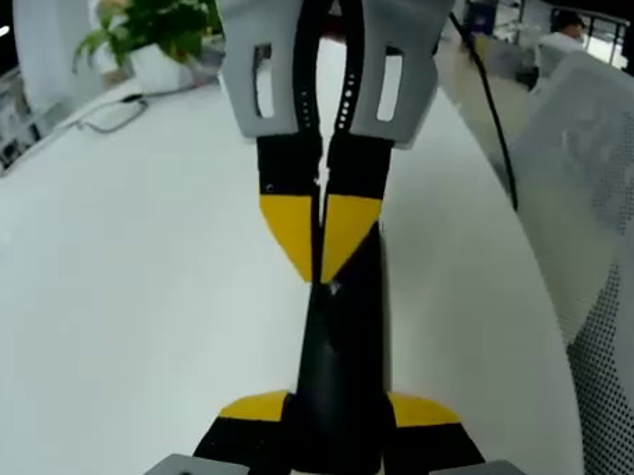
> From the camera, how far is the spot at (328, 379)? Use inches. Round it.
5 inches, roughly.
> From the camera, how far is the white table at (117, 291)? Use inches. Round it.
7 inches, roughly.
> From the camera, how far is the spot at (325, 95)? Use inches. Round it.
16 inches, roughly.
